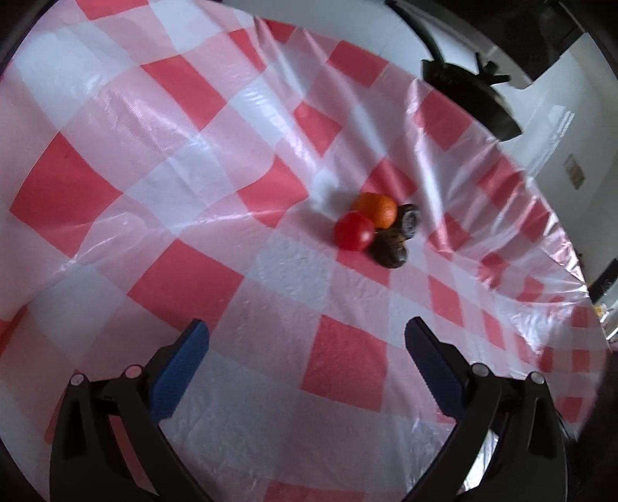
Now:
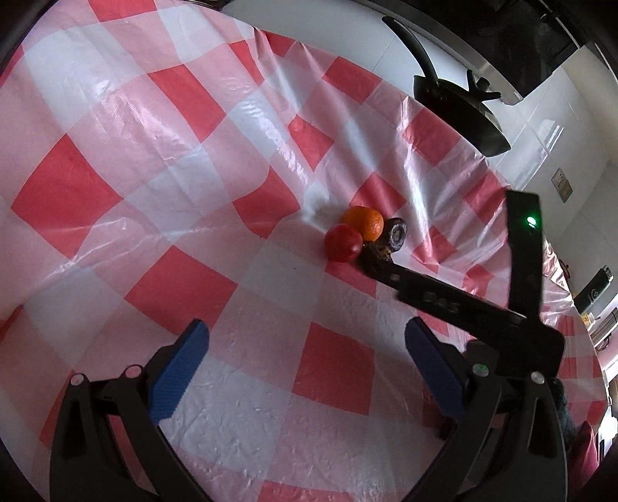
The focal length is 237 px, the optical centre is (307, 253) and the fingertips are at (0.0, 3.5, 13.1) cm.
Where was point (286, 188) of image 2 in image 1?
[293, 176]
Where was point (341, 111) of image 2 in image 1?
[348, 96]
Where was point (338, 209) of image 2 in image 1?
[348, 195]
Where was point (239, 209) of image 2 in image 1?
[245, 198]
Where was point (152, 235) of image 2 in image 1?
[155, 229]
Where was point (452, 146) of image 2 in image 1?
[463, 130]
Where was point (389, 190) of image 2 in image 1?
[401, 176]
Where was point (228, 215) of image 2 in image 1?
[233, 205]
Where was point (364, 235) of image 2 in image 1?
[376, 222]
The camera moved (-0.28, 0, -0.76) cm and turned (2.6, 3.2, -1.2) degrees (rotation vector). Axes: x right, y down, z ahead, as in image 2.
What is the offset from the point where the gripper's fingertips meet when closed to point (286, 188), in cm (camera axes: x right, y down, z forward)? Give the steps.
Same point in image 1: (293, 176)
Lens distortion: small
Corrected for the turn = (293, 176) rotated by (-2.6, -3.2, 1.2) degrees = (281, 187)
Disparity in x = 281 - 286 = -5 px, too small to triangulate
Estimated depth: about 20.6 cm
Right of the camera: about -2.0 cm
Down from the camera: about -5.8 cm
From the fingertips = (right, down, depth) - fingertips = (-2.0, -5.8, 20.6) - (0.0, 3.5, 13.1) = (-2.0, -9.3, 7.5) cm
Is that point where the fingertips would close? no
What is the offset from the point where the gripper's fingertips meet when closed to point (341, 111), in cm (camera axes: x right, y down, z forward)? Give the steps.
Same point in image 1: (348, 96)
Lens distortion: too large to triangulate
Estimated depth: about 23.2 cm
Right of the camera: about 3.8 cm
Down from the camera: about -16.1 cm
From the fingertips = (right, down, depth) - fingertips = (3.8, -16.1, 23.2) - (0.0, 3.5, 13.1) = (3.8, -19.6, 10.1) cm
Is that point where the fingertips would close? no
